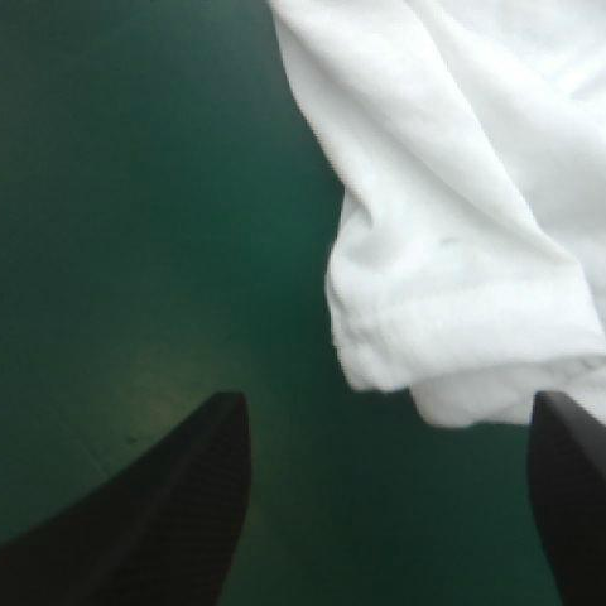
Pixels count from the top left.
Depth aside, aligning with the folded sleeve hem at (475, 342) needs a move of 2.1 centimeters to the right and 0.0 centimeters up.
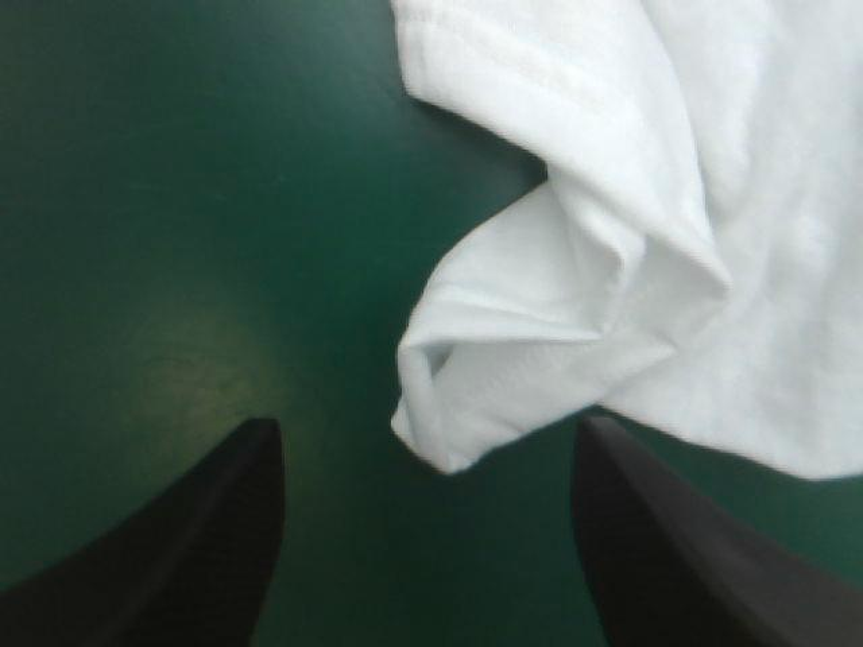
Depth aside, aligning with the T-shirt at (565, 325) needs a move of 3.1 centimeters to the right and 1.0 centimeters up.
